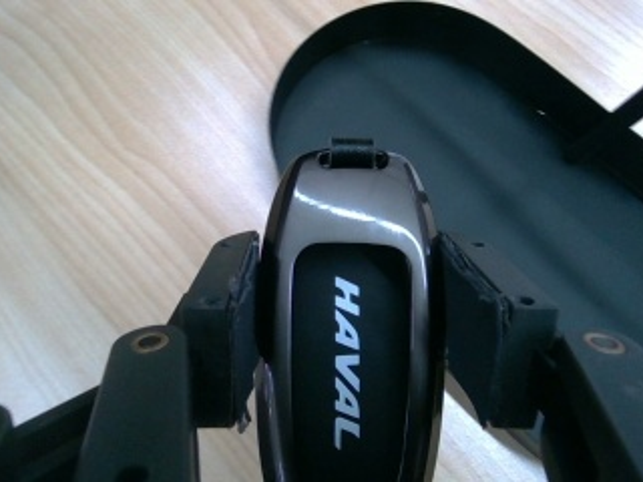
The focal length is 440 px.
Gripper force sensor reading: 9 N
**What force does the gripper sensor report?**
9 N

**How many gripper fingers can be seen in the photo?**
Two

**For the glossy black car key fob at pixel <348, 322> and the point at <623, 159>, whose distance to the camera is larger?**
The point at <623, 159> is more distant.

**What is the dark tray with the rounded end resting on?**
It is resting on a light wood-grain surface.

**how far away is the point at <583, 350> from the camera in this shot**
That's 0.065m.

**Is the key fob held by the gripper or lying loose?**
It is held between the gripper's fingers.

